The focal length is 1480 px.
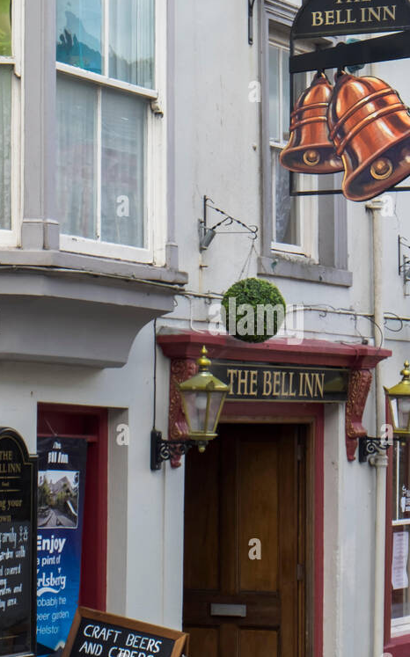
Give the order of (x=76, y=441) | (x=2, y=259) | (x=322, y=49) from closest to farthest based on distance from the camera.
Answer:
(x=2, y=259) < (x=76, y=441) < (x=322, y=49)

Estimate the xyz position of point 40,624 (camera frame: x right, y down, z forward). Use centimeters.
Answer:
(-107, 193, 962)

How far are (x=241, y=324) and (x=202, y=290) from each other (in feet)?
1.26

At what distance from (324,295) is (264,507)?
1.84m

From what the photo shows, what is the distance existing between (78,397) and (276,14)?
384 cm

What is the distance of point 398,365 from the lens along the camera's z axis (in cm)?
1302

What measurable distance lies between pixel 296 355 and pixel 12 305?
3441 mm

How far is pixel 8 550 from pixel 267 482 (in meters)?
3.84

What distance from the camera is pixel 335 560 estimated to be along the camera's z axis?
12054 mm

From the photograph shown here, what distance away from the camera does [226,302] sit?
10571 millimetres

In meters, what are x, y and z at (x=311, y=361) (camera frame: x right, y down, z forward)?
(0.84, 0.26, 11.68)

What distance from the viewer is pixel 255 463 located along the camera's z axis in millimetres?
12267

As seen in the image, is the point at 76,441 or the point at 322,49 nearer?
the point at 76,441

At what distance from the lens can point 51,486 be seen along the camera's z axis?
9.64 meters

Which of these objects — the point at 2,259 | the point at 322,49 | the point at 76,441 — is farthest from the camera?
the point at 322,49

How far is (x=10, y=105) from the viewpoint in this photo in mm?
8631

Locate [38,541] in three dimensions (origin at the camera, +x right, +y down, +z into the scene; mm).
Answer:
(-1065, 1361, 9452)

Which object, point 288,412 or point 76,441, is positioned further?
point 288,412

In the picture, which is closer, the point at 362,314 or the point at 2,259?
the point at 2,259

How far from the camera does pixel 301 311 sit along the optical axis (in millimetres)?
11705

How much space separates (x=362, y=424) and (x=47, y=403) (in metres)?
3.74

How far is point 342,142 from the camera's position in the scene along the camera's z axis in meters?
10.9

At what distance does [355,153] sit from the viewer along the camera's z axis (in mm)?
10782
